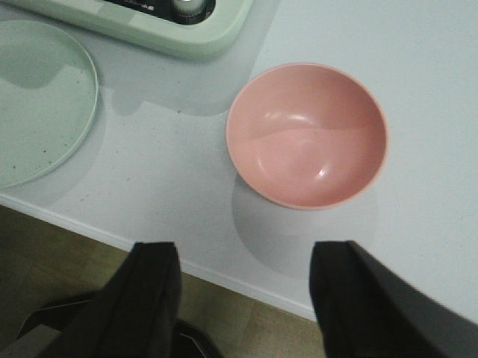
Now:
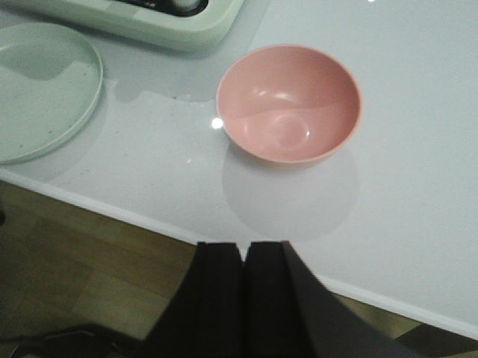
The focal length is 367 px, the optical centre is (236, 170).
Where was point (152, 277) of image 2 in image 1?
hidden
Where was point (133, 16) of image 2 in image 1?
[129, 21]
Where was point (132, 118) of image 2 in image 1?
[133, 136]
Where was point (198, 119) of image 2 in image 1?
[204, 137]
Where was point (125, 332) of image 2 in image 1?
hidden
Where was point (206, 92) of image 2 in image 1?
[213, 104]
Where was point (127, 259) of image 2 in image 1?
hidden
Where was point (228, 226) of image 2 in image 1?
[237, 261]
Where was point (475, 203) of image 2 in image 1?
out of view
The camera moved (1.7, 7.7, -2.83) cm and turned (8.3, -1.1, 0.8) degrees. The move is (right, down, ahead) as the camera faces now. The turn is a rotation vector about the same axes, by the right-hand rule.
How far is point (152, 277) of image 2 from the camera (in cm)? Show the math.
In image 1: hidden, so can't triangulate
Estimated depth ≈ 109.4 cm
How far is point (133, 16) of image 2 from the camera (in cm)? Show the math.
In image 1: (129, 21)
Lens distortion: small
Corrected for the turn = (129, 21) rotated by (-8.3, 1.1, -0.8) degrees = (140, 82)
Disparity in y = 82 - 16 = 66 px
Pixels from centre = 82 - 170 = -88 px
Depth = (focal length * move down - pixels from centre * move ahead) / disparity = (367 * 7.7 - (-88) * (-2.83)) / 66 = (2825.9 - 249.04) / 66 = 2576.86 / 66 = 39.0 cm
